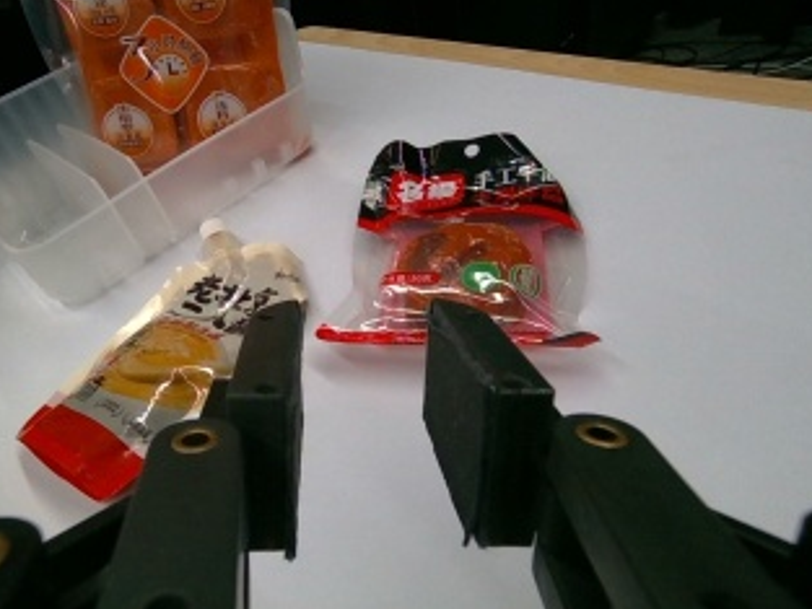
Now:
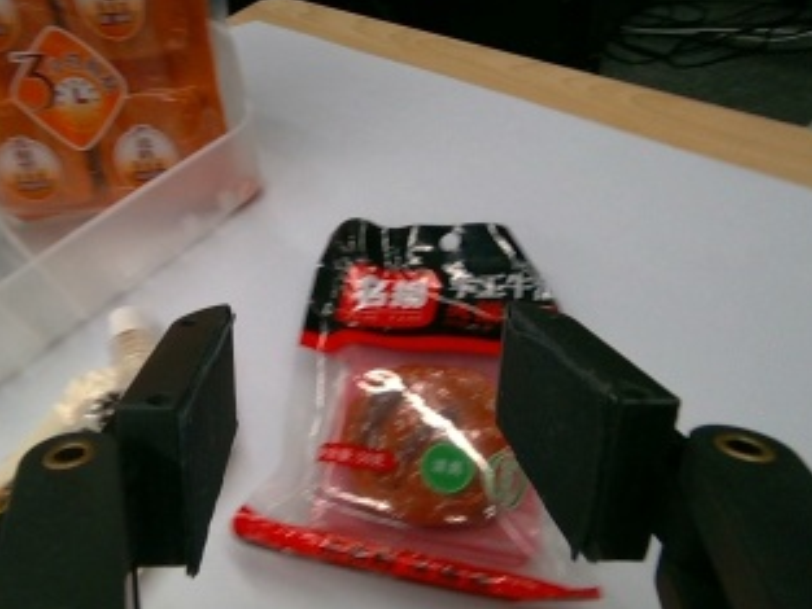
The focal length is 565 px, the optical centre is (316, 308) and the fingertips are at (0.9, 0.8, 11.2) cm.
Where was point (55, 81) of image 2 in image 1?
[154, 58]
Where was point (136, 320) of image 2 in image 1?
[222, 225]
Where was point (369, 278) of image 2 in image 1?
[408, 183]
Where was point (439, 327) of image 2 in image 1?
[468, 204]
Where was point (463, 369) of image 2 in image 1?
[488, 225]
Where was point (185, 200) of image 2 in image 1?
[253, 147]
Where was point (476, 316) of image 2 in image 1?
[496, 196]
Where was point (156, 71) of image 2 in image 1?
[232, 48]
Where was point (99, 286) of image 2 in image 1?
[185, 218]
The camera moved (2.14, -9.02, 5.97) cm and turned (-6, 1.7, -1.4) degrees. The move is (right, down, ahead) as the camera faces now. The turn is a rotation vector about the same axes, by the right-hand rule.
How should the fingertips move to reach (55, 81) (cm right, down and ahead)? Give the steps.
In image 1: (154, 58)
Lens distortion: small
With the camera's turn undone = (154, 58) rotated by (6, -1.7, 1.4) degrees = (133, -24)
Parallax in y = -24 − 81 = -105 px
Pixels from centre = -24 − 308 = -332 px
Depth = (focal length × move down − pixels from centre × move ahead) / parallax = (565 × (-9.02) − (-332) × 5.97) / (-105) = (-5096.3 − (-1982.04)) / (-105) = -3114.26 / (-105) = 29.7 cm
Right of the camera = (x − centre x) × depth / focal length = (55 − 316) × 29.7 / 565 = -13.7 cm
Down from the camera = (y − centre y) × depth / focal length = (81 − 308) × 29.7 / 565 = -11.9 cm
From the fingertips = (right, down, depth) − fingertips = (-13.7, -11.9, 29.7) − (0.9, 0.8, 11.2) = (-14.6, -12.7, 18.5) cm
Between the fingers? no
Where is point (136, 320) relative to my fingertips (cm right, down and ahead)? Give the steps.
In image 1: (222, 225)
Lens distortion: small
With the camera's turn undone = (222, 225) rotated by (6, -1.7, 1.4) degrees = (205, 160)
Parallax in y = 160 − 320 = -160 px
Pixels from centre = 160 − 308 = -148 px
Depth = (focal length × move down − pixels from centre × move ahead) / parallax = (565 × (-9.02) − (-148) × 5.97) / (-160) = (-5096.3 − (-883.56)) / (-160) = -4212.74 / (-160) = 26.3 cm
Right of the camera = (x − centre x) × depth / focal length = (136 − 316) × 26.3 / 565 = -8.4 cm
Down from the camera = (y − centre y) × depth / focal length = (320 − 308) × 26.3 / 565 = 0.6 cm
From the fingertips = (right, down, depth) − fingertips = (-8.4, 0.6, 26.3) − (0.9, 0.8, 11.2) = (-9.3, -0.2, 15.1) cm
Between the fingers? no
